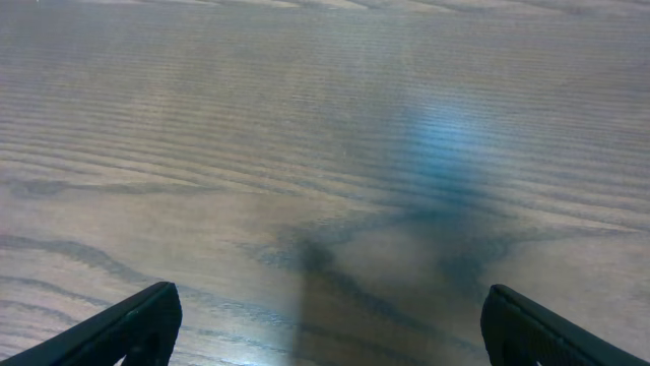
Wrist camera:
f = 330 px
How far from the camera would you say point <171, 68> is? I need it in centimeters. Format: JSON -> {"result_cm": 26.7}
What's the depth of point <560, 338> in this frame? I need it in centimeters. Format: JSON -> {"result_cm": 6.5}
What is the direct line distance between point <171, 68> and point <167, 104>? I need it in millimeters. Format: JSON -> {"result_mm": 37}
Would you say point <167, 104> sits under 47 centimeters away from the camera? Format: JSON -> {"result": true}
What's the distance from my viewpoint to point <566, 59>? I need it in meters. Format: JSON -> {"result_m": 0.238}
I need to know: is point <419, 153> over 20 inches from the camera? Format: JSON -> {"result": false}
